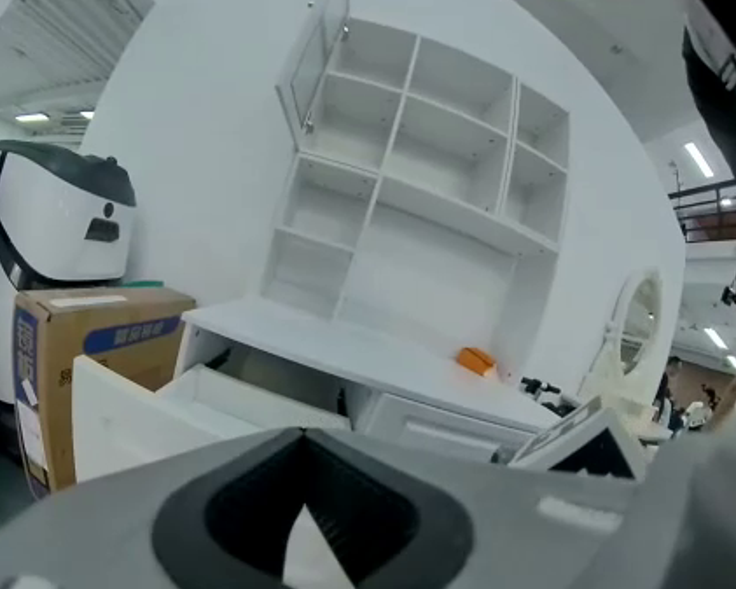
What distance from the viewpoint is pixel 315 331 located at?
2.157 feet

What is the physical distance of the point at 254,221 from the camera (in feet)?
3.134

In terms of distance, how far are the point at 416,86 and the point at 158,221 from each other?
1.290 meters

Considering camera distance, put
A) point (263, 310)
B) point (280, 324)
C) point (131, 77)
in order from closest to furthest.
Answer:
point (280, 324)
point (263, 310)
point (131, 77)

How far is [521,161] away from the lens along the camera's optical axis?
941mm

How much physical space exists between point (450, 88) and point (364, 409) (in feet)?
4.255

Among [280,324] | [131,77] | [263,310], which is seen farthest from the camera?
[131,77]

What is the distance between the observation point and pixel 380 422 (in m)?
0.464

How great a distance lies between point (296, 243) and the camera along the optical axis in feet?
3.201

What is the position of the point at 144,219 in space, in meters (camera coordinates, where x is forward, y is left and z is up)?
(0.874, 0.970, 0.350)

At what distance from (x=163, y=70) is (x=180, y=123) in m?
0.402

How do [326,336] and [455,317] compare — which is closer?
[326,336]

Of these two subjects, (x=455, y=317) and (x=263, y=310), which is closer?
(x=263, y=310)

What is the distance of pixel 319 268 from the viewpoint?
0.996m

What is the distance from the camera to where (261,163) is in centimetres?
94.6

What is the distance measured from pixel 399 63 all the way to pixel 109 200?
1231 mm

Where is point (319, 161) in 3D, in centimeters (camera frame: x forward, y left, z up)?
(75.1, 13.5, 40.9)

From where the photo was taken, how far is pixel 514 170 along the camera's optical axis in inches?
39.89

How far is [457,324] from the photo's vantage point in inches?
43.25

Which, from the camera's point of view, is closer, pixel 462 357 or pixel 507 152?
pixel 507 152

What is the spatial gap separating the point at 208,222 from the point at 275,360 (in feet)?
2.089

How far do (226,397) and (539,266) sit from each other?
1.119 metres

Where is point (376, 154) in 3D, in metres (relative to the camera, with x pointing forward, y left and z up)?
(1.001, -0.053, 0.555)
